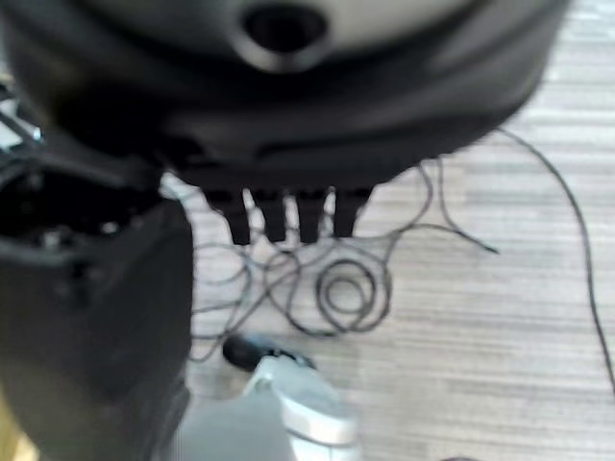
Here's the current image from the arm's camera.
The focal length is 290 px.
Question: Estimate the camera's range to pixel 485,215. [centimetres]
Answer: 56.8 centimetres

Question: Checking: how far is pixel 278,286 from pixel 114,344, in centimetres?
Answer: 52.0 centimetres

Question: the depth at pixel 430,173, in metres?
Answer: 0.615 metres

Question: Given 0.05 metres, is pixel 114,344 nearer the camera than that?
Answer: Nope

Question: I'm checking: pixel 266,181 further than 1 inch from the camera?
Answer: Yep

